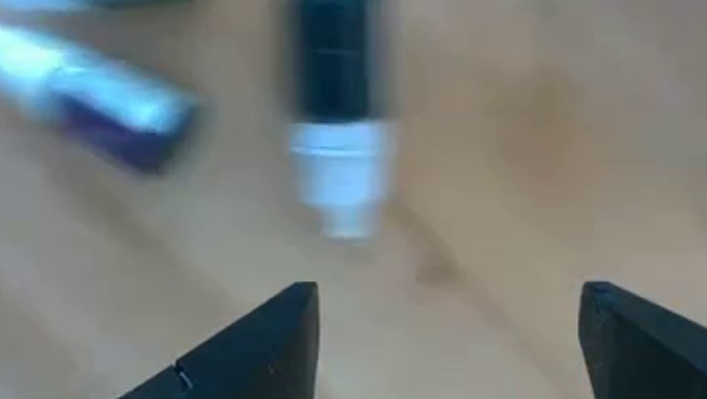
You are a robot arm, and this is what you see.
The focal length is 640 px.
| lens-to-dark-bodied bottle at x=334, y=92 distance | 12.0 cm |
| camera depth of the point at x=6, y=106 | 15.3 cm |
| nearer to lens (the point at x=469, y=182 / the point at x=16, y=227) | The point at x=469, y=182 |
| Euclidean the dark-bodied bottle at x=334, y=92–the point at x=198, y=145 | 4.1 cm |
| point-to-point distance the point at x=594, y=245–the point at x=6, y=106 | 13.6 cm |
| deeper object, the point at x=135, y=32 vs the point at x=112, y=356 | The point at x=112, y=356 |
